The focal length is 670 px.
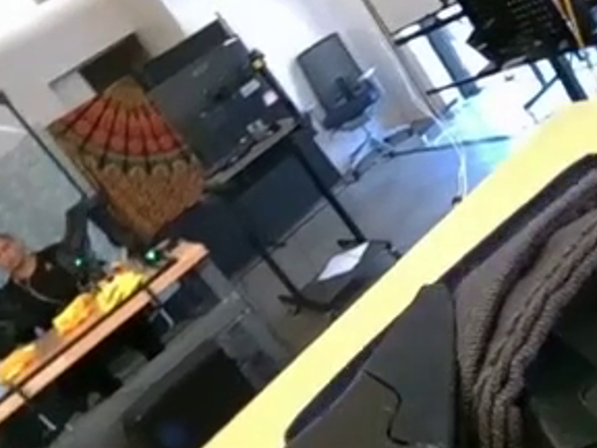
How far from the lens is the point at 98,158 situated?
362.5cm

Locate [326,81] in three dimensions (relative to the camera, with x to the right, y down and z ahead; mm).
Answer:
(201, -971, 4578)

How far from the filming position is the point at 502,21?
8.141 ft

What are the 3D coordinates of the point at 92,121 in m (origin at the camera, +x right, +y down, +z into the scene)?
(-1.046, -0.534, 3.642)

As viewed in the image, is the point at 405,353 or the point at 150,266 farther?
the point at 150,266

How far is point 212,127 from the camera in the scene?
3.443 m

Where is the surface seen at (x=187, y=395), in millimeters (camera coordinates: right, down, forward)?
(-450, 714, 2940)

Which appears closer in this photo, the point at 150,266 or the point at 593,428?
the point at 593,428

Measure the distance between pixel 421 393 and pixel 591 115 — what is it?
1.490m

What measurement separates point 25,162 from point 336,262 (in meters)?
1.618

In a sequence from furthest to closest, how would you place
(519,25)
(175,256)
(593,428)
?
1. (175,256)
2. (519,25)
3. (593,428)

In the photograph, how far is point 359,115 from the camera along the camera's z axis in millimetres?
4682

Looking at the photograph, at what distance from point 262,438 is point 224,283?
2020 millimetres

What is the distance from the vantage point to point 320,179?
369.3cm

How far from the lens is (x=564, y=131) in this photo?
4.601 ft

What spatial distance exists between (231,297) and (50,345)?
779 mm

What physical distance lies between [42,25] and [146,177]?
104.2cm

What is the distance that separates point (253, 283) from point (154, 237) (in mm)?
625

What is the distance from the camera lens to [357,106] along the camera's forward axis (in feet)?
15.337

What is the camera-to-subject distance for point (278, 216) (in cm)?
365.5

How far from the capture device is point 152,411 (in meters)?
2.910

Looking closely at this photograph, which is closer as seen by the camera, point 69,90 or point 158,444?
point 158,444

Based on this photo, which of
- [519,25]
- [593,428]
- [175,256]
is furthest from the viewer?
[175,256]
